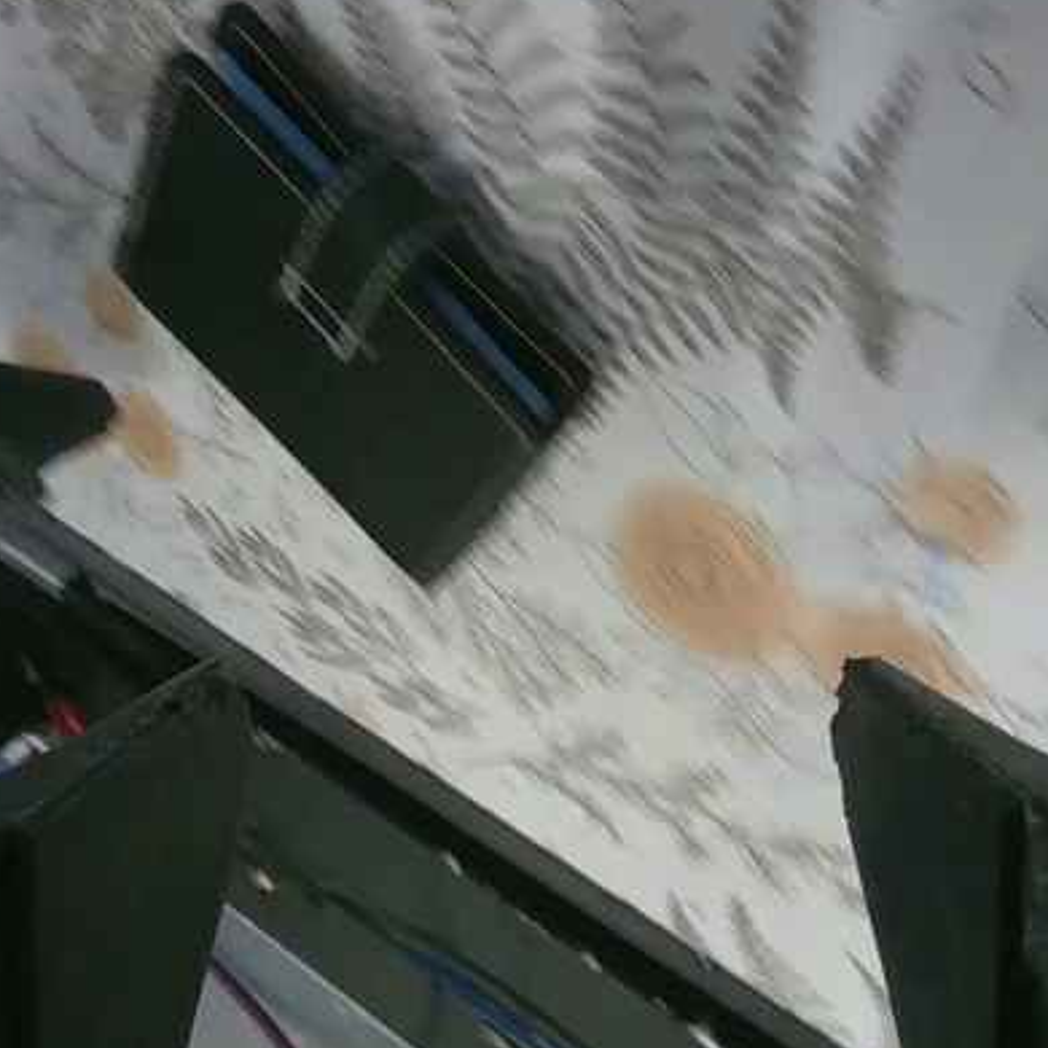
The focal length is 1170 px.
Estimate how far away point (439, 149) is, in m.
0.22
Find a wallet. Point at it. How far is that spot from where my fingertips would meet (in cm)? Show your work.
Where the fingertips would meet: pixel (542, 678), depth: about 14.9 cm
Wallet: pixel (304, 264), depth: about 22.1 cm
Ahead = object depth - fingertip depth = 22.1 - 14.9 = 7.2 cm
Right of the fingertips: about -4.5 cm
Down from the fingertips: about -7.0 cm
Straight-line distance = sqrt(ahead^2 + right^2 + down^2) = sqrt(7.2^2 + (-4.5)^2 + (-7.0)^2) = 11.0 cm
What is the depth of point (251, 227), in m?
0.23
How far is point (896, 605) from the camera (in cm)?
21.0
